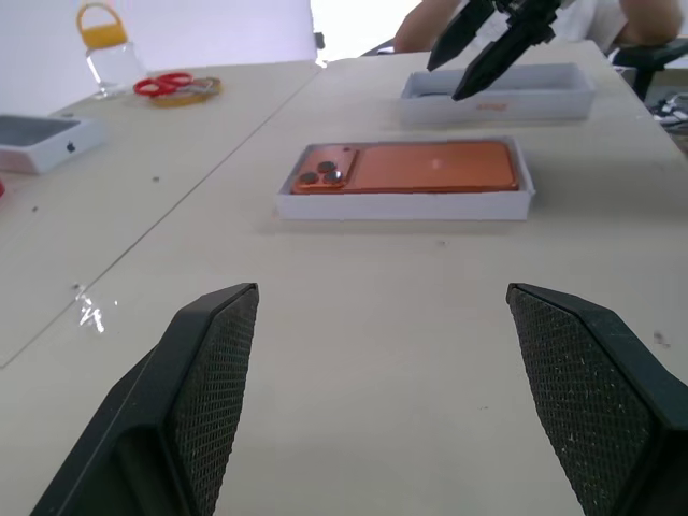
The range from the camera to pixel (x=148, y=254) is 30.4 cm.
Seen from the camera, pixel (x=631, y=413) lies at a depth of 6.1 cm.
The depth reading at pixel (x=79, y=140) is 48.9 cm.
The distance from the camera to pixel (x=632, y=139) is 35.5 cm.
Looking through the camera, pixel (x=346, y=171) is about 31.9 cm away.
